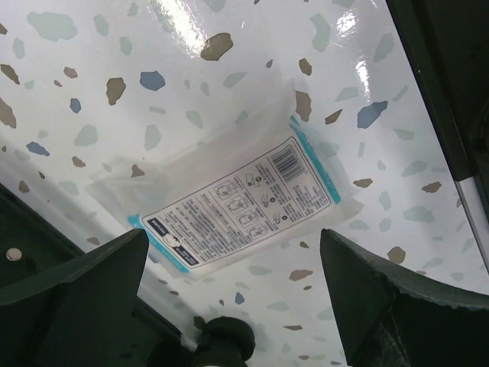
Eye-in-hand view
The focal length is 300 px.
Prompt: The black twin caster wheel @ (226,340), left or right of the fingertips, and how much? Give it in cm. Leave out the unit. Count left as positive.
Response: 1.3

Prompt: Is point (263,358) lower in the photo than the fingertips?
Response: yes

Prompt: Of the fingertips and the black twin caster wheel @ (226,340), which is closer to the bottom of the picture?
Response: the black twin caster wheel @ (226,340)

